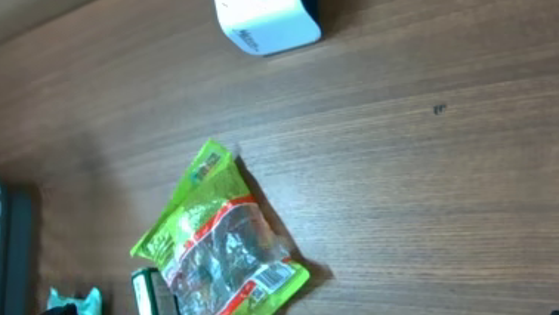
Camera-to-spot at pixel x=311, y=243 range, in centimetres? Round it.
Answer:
43
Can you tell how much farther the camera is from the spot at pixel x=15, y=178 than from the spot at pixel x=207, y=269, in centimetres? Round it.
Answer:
28
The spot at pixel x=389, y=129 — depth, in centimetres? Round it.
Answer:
40
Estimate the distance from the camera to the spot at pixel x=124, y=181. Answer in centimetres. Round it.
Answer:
58
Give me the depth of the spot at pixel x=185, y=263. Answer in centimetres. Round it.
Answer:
46
